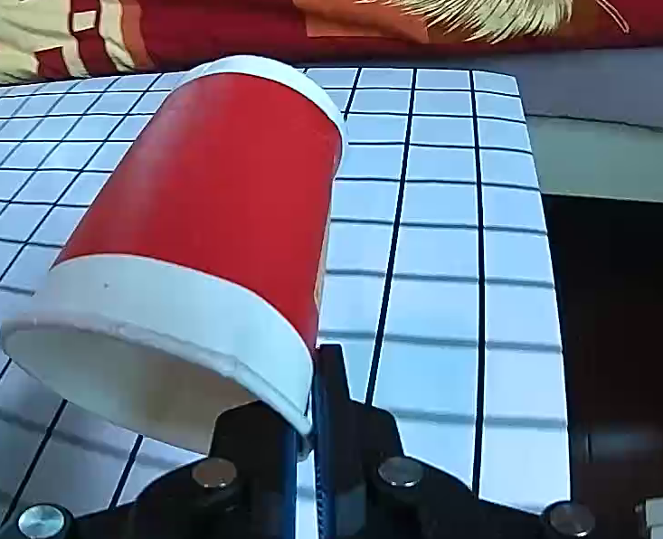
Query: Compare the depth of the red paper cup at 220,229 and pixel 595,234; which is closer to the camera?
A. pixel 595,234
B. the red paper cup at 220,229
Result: B
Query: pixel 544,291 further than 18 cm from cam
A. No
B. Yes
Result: B
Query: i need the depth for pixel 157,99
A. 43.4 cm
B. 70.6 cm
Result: A
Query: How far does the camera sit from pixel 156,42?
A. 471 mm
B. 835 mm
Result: A
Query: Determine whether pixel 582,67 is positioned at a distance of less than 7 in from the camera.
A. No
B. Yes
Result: A
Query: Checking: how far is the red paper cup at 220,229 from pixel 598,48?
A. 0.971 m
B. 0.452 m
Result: B
